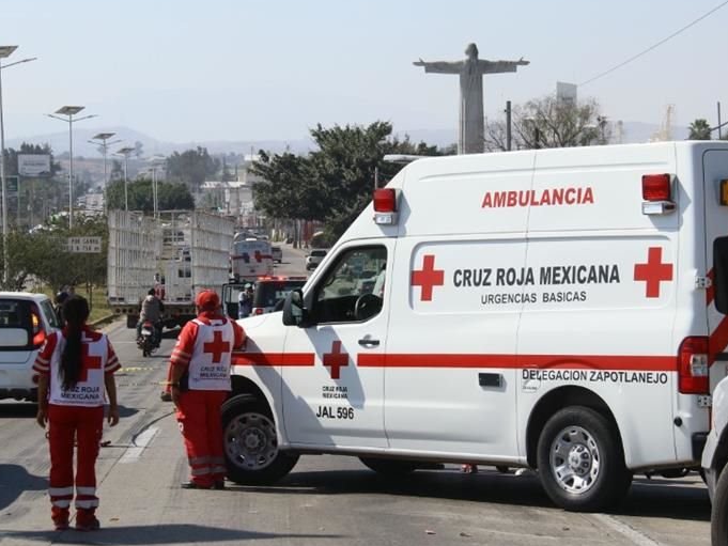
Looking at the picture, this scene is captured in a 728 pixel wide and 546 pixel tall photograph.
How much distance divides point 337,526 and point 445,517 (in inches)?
37.7

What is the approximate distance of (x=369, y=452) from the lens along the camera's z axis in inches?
485

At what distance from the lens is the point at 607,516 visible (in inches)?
429

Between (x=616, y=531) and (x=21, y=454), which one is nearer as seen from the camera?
(x=616, y=531)

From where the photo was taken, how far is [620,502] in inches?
435

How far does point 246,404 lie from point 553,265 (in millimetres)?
3416

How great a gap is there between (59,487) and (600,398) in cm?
409

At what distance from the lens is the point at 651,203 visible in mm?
10514

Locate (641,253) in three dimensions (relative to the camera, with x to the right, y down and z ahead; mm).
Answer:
(2089, -145, 10602)

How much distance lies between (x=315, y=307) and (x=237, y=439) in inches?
56.7

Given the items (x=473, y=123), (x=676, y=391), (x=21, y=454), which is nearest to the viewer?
(x=676, y=391)

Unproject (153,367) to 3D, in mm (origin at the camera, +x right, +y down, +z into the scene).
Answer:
(-4794, 2143, 32483)

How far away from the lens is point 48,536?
33.5 ft

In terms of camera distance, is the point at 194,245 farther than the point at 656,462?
Yes

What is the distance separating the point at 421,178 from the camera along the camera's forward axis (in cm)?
1219

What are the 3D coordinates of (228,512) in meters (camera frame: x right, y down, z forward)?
(-1.08, 1.91, 11.33)

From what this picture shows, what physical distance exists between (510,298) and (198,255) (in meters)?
31.2

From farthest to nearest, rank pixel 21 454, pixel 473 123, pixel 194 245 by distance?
pixel 473 123 > pixel 194 245 > pixel 21 454

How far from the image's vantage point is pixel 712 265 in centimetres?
1028

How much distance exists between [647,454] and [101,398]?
4.08 m

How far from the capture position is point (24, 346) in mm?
20544

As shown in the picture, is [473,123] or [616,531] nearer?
[616,531]

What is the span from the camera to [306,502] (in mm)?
11988
